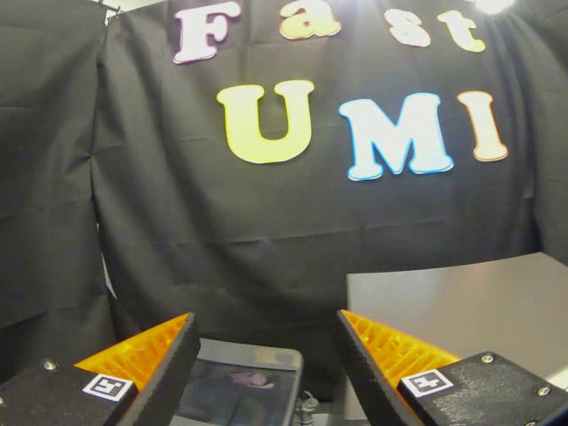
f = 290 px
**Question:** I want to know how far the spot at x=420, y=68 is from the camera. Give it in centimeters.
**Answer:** About 85.1 cm.

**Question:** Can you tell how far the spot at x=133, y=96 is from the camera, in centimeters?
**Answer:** About 87.5 cm.

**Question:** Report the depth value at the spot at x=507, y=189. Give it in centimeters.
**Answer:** About 83.5 cm.

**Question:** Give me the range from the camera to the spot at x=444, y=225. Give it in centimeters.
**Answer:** About 89.1 cm.

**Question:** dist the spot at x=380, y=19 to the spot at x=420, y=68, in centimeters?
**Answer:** About 30.0 cm.

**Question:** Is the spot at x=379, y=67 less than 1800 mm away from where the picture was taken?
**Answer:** Yes.

